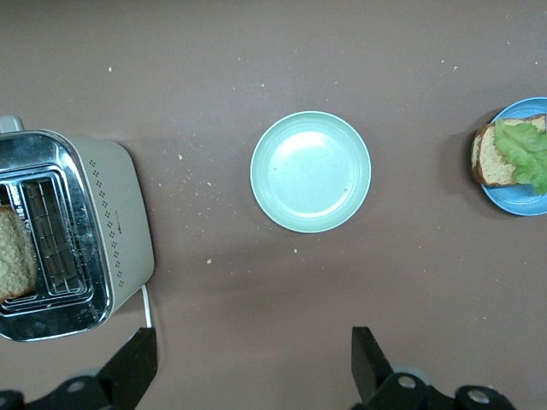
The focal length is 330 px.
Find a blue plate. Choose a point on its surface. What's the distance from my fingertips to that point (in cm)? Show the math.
Where the fingertips would meet: at (255, 333), depth ≈ 16.4 cm
Blue plate: at (310, 164), depth ≈ 56.2 cm
Forward = object depth - fingertip depth = 56.2 - 16.4 = 39.8 cm
Right of the fingertips ≈ 6.9 cm
Down from the fingertips ≈ -13.7 cm
Distance = √(forward² + right² + down²) = √(39.8² + 6.9² + (-13.7)²) = 42.7 cm
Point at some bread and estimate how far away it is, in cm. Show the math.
Position in the image: (18, 255)
Edges: (18, 216), (18, 295)
Apparent size = 295 - 216 = 79 px
Actual size ≈ 9.3 cm
Depth = focal length × actual size / apparent size = 330 × 9.3 / 79 = 38.8 cm
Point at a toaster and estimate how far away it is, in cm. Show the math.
Position in the image: (71, 187)
Edges: (76, 136), (76, 332)
Apparent size = 332 - 136 = 196 px
Actual size ≈ 24.1 cm
Depth = focal length × actual size / apparent size = 330 × 24.1 / 196 = 40.6 cm
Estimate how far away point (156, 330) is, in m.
0.593
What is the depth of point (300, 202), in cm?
57.0
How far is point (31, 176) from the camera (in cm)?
37.4
